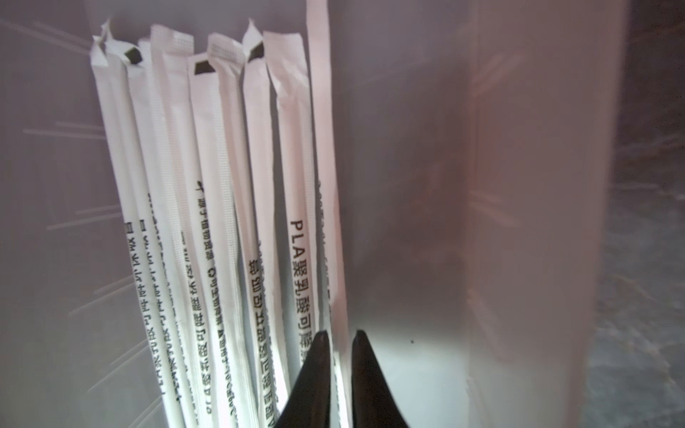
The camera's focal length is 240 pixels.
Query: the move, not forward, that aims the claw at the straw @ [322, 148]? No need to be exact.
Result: Move 1 cm to the left and 7 cm up.
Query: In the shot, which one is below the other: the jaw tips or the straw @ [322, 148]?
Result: The jaw tips appear below the straw @ [322, 148] in the shot.
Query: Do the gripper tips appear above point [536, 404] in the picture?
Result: Yes.
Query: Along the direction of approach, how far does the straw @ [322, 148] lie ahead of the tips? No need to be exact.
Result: About 3 cm along the axis.
